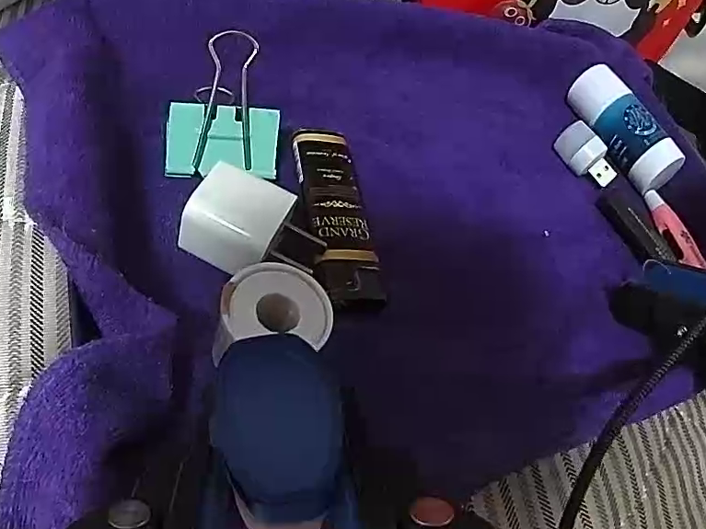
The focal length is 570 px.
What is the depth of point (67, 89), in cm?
17.6
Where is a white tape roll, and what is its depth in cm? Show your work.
Pixel: (271, 297)
Edges: (220, 316), (328, 300)
Size in the image = sqrt((328 - 220)**2 + (316 - 300)**2) = 109 px
Real size ~ 3.0 cm
Distance = focal length * real size / size in the image = 570 * 3.0 / 109 = 15.7 cm
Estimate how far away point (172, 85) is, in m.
0.225
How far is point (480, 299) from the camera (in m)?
0.204
